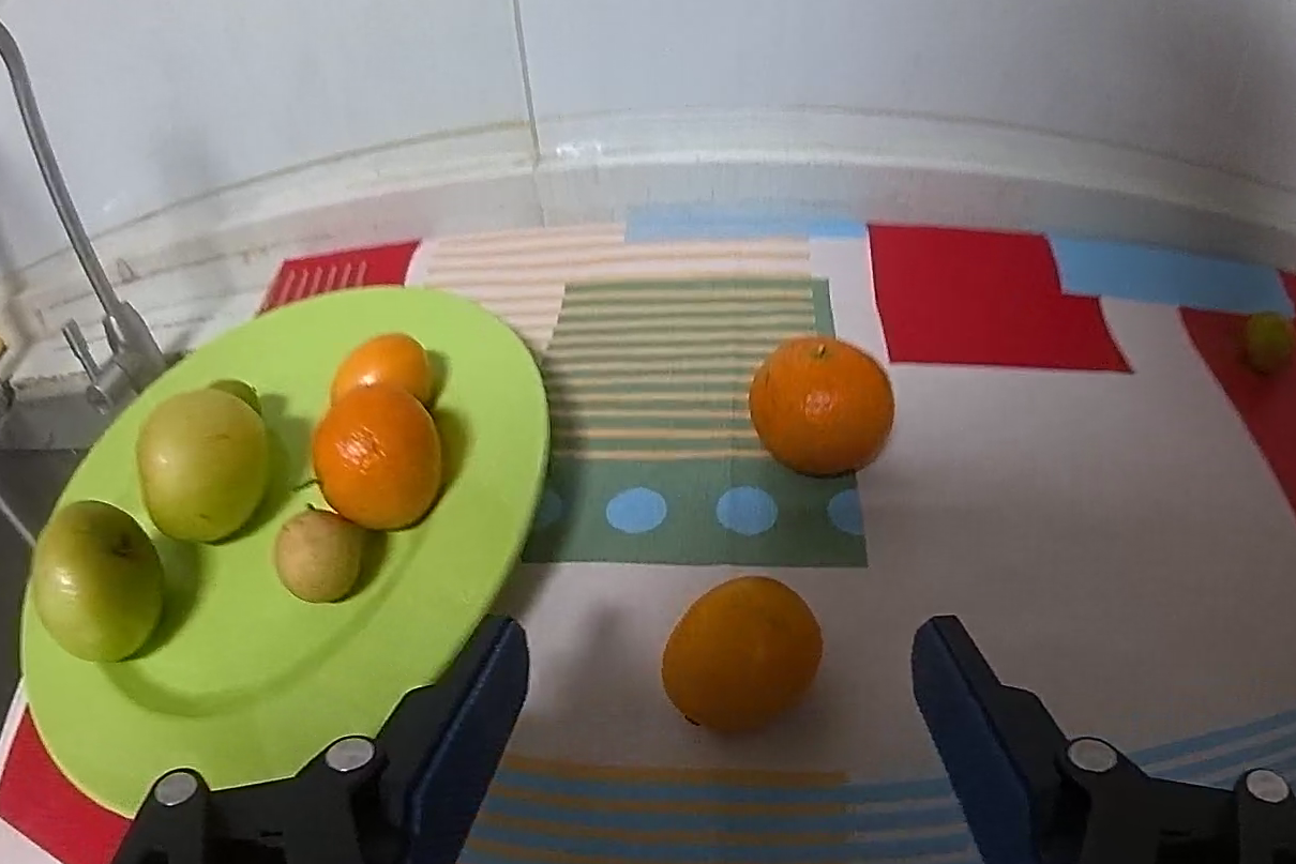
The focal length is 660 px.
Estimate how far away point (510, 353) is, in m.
0.21
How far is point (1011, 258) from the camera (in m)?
0.26
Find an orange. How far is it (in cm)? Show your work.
Location: (741, 655)
Opposite edges: (682, 714), (799, 598)
Apparent size = √((799 - 682)² + (714 - 598)²) = 165 px
True size ≈ 3.5 cm
Distance = focal length · true size / apparent size = 660 · 3.5 / 165 = 14.0 cm
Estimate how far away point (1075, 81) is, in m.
0.23
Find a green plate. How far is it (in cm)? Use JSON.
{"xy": [247, 680], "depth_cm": 13.8}
